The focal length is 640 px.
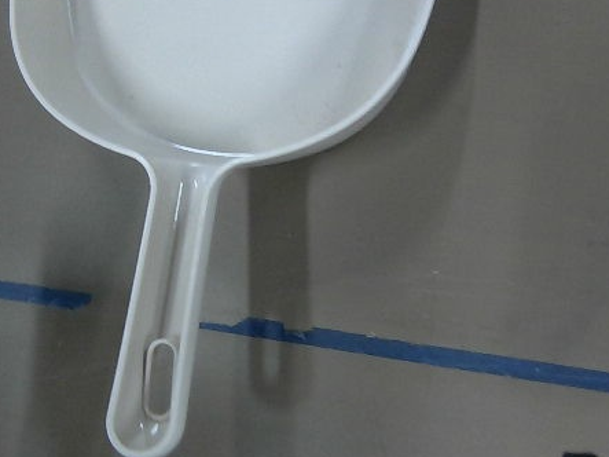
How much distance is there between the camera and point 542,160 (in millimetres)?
325

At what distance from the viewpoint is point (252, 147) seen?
1.143 feet

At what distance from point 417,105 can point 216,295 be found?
5.80 inches

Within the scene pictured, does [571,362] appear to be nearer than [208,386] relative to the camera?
Yes

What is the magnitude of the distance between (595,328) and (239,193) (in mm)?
196

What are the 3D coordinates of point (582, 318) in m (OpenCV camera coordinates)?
(0.139, 0.045, 0.315)

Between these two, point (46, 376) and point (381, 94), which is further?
point (46, 376)

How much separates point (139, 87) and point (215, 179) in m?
0.109

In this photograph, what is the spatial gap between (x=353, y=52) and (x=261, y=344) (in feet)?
0.535

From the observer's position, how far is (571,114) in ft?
1.066

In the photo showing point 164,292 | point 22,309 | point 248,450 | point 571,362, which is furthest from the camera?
point 22,309

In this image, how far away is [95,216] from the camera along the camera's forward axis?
0.361 metres

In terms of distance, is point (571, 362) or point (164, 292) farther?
point (571, 362)

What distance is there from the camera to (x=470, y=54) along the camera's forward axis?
33.6 cm

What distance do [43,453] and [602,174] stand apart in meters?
0.333

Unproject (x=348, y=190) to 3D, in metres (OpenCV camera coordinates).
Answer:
(0.023, -0.020, 0.340)

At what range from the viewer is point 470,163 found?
0.331m

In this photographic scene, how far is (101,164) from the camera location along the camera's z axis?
14.29 inches

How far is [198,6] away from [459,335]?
0.749ft

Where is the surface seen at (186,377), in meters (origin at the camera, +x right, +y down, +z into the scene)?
(-0.049, 0.062, 0.267)

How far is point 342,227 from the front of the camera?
33.8 centimetres

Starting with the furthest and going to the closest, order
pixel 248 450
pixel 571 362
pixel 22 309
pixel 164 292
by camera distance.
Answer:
pixel 22 309, pixel 248 450, pixel 571 362, pixel 164 292

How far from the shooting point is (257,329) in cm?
34.1
